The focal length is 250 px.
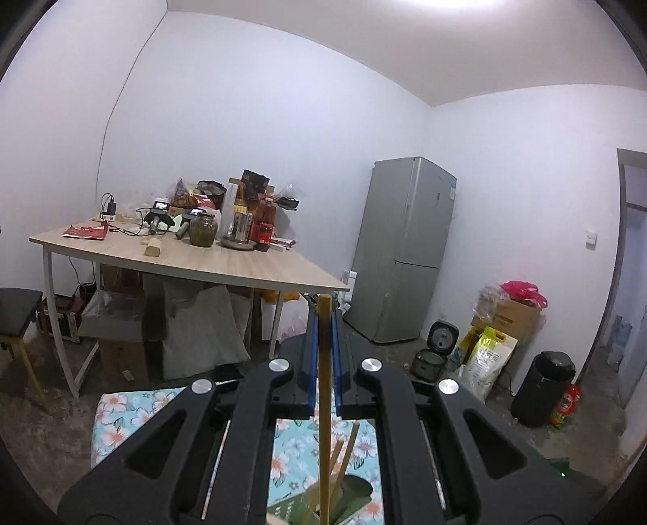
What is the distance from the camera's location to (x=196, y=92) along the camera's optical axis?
152.9cm

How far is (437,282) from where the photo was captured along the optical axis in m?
2.285

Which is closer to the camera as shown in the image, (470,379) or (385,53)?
(470,379)

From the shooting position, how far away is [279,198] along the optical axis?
1.799 m

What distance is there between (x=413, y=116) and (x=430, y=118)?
28.4 cm

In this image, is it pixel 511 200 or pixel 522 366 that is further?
pixel 511 200

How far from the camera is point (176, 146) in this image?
1.578m

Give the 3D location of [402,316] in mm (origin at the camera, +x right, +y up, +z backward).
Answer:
(692, -520, -2092)

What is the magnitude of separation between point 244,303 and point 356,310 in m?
1.210

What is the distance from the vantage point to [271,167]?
195.6 centimetres

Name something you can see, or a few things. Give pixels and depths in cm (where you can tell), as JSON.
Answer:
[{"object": "stool", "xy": [15, 307]}, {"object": "grey fridge", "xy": [403, 250], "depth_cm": 191.6}, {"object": "black bin", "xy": [542, 387]}, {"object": "wooden side table", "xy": [226, 261]}, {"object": "green utensil basket", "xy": [344, 500]}, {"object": "wooden chopstick", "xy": [324, 407]}]

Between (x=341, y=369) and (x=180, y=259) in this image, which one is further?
(x=180, y=259)

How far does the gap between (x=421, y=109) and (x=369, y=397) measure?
3.297 metres

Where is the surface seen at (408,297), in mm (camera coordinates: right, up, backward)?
(731, -353, -2070)

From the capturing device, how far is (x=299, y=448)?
0.378m

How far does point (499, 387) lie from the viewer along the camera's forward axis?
1.419 metres

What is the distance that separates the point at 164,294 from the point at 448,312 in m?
2.280

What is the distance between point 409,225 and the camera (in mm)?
1886
